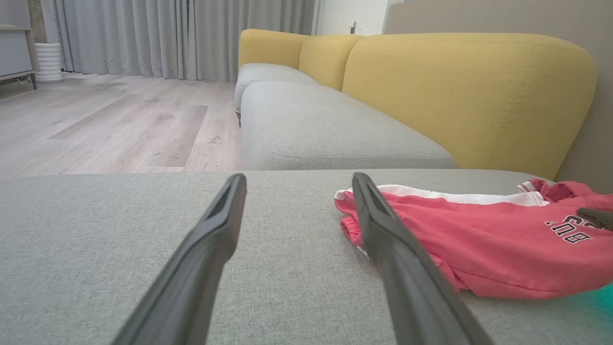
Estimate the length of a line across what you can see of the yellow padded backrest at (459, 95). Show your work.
Real size ≈ 108.3 cm
Opposite edges: (343, 82), (586, 111)
Size in the image = √((586 - 343)² + (111 - 82)²) = 245 px
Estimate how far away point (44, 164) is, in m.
1.079
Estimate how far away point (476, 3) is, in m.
1.076
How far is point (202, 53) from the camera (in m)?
3.293
